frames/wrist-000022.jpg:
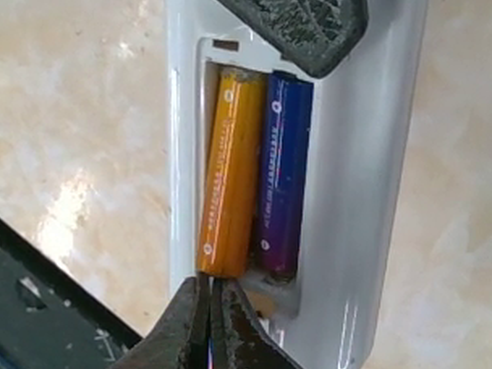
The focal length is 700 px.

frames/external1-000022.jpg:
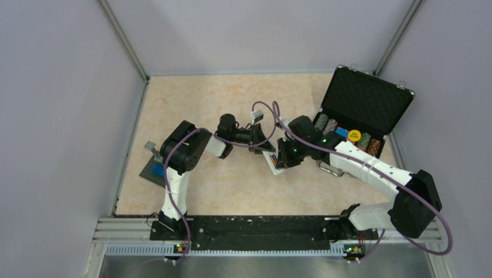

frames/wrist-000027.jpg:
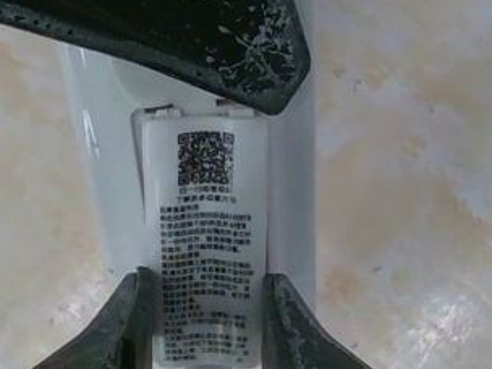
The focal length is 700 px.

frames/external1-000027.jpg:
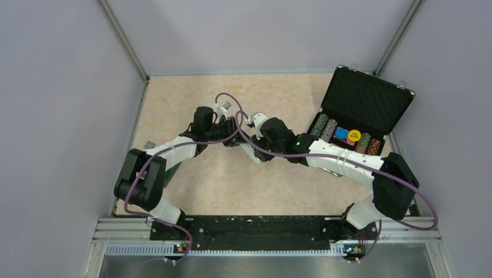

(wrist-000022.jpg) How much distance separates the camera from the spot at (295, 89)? 4.8 in.
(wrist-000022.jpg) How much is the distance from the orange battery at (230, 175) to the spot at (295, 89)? 0.8 in.
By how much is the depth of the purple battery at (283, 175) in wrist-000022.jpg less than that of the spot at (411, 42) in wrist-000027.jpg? 4.8 in.
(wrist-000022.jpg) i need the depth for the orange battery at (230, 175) 5.2 in.
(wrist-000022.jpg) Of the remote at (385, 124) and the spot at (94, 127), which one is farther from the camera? The spot at (94, 127).
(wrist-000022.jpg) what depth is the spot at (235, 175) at 5.2 in.
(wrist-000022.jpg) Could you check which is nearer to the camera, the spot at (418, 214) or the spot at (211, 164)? The spot at (211, 164).
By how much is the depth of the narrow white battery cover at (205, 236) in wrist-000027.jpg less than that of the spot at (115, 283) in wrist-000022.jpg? 6.9 in.
